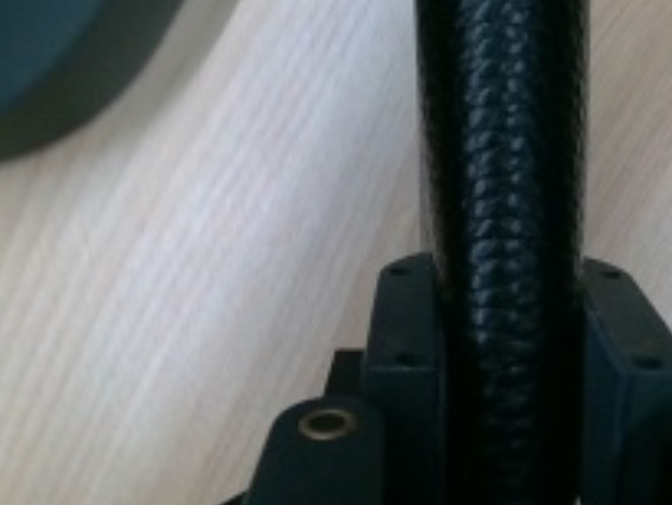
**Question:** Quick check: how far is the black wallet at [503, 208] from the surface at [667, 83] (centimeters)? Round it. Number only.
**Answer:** 12

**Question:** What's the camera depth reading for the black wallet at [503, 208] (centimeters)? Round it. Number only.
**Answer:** 8

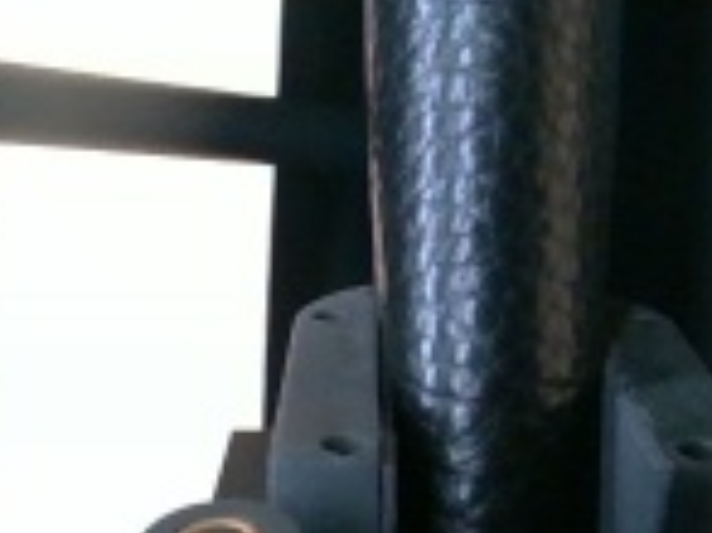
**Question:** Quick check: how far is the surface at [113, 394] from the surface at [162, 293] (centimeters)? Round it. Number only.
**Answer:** 4

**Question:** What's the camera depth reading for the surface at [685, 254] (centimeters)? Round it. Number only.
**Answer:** 17

